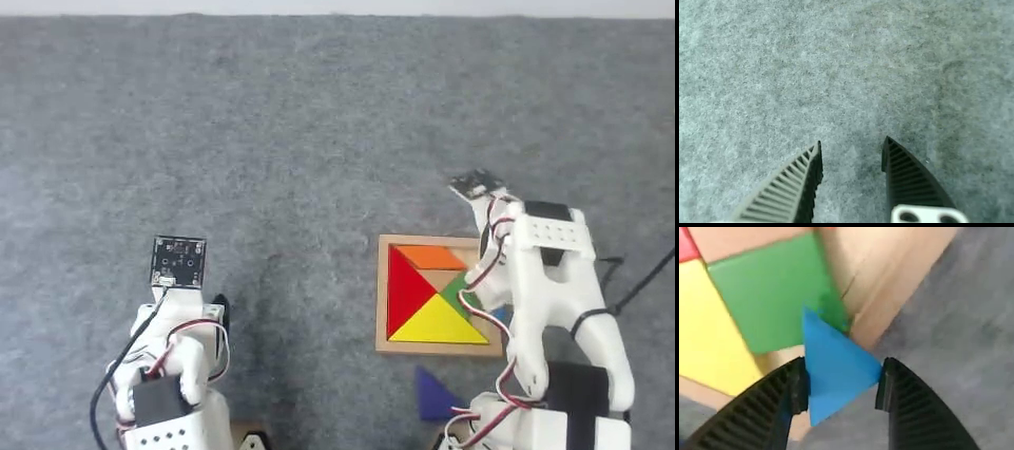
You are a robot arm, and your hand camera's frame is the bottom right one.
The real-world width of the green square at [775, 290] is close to 3.6 centimetres.
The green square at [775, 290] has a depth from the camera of 11.2 centimetres.
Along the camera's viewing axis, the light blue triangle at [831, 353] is 11.3 centimetres out.
